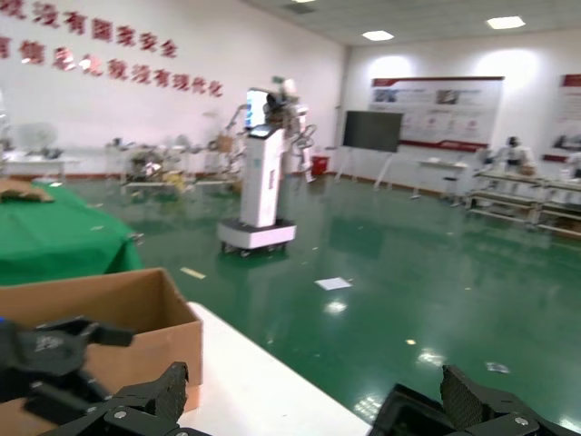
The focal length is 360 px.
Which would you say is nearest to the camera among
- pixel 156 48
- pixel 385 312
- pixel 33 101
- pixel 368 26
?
pixel 385 312

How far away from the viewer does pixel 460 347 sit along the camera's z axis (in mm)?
2192

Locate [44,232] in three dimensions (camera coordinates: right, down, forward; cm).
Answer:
(-93.1, 4.7, 132.4)

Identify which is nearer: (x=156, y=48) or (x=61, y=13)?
(x=61, y=13)

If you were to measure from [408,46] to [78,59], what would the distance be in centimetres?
639.9

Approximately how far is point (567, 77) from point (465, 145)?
1.878 meters

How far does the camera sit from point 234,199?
5482mm

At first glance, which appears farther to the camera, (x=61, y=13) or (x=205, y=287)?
(x=61, y=13)

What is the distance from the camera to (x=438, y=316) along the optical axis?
254.5 centimetres

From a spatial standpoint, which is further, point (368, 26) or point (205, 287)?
point (368, 26)

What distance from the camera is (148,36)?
5795 mm

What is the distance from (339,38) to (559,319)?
736.4 centimetres

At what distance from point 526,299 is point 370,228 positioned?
2005 millimetres

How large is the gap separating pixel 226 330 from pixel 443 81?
7705 millimetres

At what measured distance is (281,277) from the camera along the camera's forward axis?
2.925 m

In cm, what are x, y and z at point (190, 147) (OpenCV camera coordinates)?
(-169.3, -120.7, 588.4)

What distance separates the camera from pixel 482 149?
22.076 ft

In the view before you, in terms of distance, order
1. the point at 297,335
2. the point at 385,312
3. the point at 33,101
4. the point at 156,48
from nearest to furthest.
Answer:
the point at 297,335 → the point at 385,312 → the point at 33,101 → the point at 156,48

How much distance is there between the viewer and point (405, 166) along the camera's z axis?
758.3cm

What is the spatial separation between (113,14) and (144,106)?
139.6 cm

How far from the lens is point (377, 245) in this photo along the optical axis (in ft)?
13.134

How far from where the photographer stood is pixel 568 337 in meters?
2.458

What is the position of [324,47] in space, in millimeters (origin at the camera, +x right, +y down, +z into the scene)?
(759, -4092, 8382)
